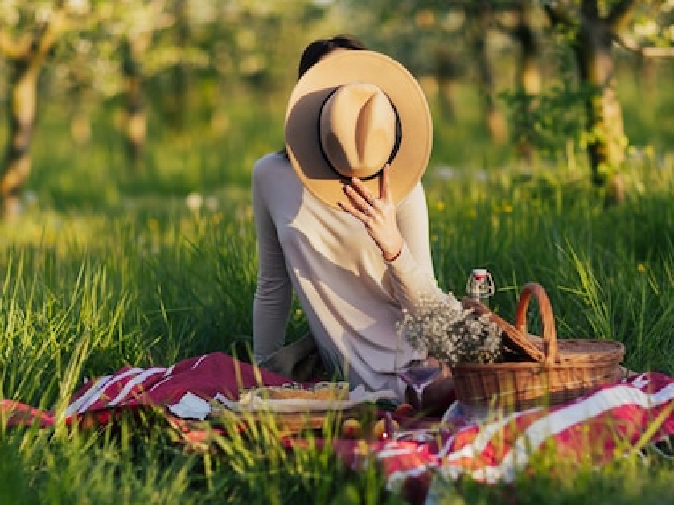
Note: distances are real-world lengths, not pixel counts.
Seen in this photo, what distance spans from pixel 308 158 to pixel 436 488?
152 cm

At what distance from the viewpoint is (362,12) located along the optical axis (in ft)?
79.7

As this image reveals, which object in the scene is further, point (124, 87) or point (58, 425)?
point (124, 87)

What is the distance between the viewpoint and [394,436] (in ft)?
13.8

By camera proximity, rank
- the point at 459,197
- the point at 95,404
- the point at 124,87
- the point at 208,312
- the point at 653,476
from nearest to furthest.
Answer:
the point at 653,476 → the point at 95,404 → the point at 208,312 → the point at 459,197 → the point at 124,87

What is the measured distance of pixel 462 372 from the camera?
420 cm

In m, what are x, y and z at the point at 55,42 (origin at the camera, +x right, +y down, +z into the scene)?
(-2.40, -1.79, 11.34)

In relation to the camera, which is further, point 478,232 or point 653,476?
point 478,232

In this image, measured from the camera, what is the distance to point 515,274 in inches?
232

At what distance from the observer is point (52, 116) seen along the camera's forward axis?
34.3 meters

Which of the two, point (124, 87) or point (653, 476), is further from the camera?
point (124, 87)

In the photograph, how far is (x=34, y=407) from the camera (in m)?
4.66

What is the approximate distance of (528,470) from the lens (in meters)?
3.62

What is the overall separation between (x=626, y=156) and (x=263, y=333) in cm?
288

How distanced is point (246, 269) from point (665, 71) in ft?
107

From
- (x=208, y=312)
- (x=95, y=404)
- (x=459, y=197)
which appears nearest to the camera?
(x=95, y=404)

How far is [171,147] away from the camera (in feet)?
57.9

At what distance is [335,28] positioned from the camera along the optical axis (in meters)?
30.6

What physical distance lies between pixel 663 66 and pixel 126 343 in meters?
31.5

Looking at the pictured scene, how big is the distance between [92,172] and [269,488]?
37.4ft

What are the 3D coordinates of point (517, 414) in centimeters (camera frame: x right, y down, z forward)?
(55, 49, 404)

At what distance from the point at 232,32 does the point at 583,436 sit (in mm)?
15499

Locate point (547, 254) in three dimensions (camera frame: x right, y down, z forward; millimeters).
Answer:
(929, 11, 5821)
